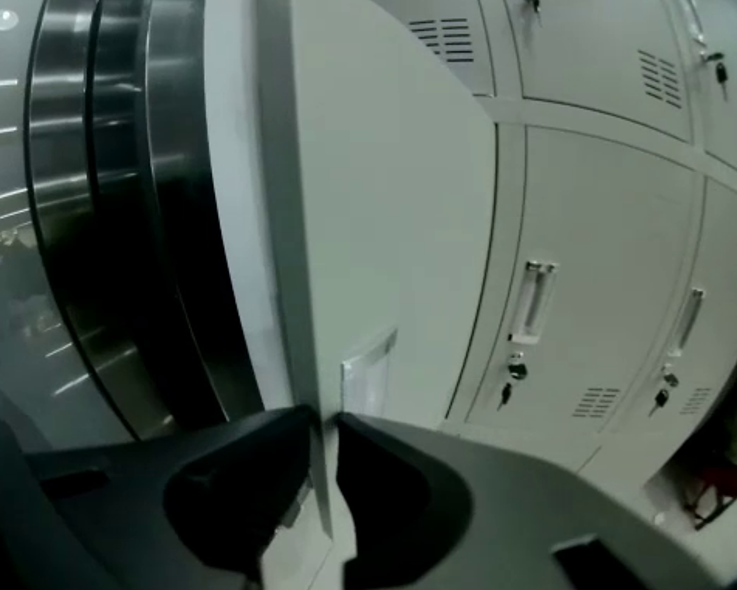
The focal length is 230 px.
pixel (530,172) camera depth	21.2 centimetres
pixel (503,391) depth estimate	30.1 centimetres
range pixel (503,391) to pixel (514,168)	27.9 centimetres
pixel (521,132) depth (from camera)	20.1 centimetres
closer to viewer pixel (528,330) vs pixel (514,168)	pixel (514,168)
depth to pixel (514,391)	30.4 centimetres
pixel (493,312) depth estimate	26.1 centimetres
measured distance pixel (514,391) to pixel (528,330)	10.1 centimetres
